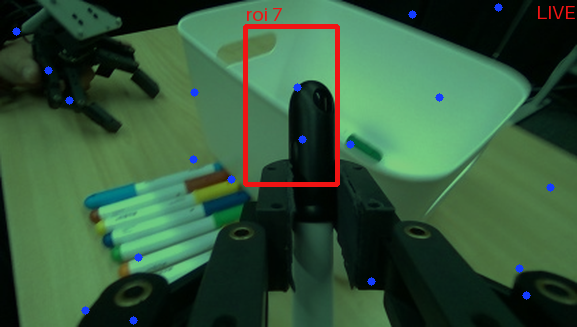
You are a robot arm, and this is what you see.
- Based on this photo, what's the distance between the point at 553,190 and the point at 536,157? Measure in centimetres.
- about 5.9 cm
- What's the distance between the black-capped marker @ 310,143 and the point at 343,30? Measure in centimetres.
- about 28.1 cm
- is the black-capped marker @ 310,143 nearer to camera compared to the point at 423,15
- yes
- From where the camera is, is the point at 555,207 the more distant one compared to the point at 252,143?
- yes
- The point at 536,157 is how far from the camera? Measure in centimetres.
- about 39.2 cm
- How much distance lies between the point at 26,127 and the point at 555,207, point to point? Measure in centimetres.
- about 63.9 cm
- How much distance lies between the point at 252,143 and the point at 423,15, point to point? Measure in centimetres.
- about 169.5 cm
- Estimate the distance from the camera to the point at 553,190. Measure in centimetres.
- about 35.1 cm
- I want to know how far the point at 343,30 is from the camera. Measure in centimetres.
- about 33.3 cm
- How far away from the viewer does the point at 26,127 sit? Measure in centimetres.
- about 36.8 cm
